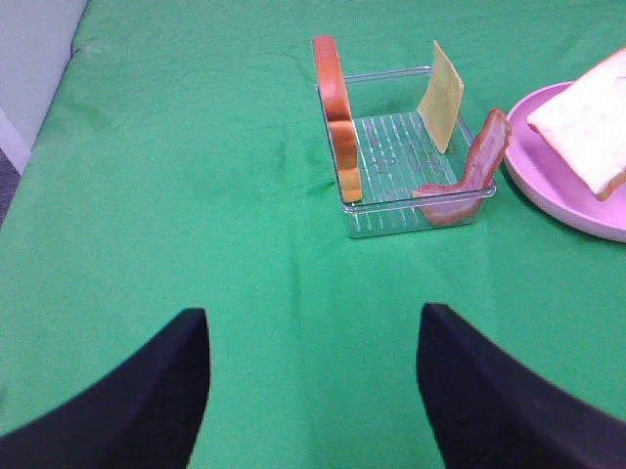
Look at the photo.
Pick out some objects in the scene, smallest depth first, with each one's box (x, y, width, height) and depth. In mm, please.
1. white bread slice: [526, 48, 100, 152]; 448 mm
2. pink plate: [505, 82, 121, 160]; 474 mm
3. yellow cheese slice: [418, 41, 46, 112]; 502 mm

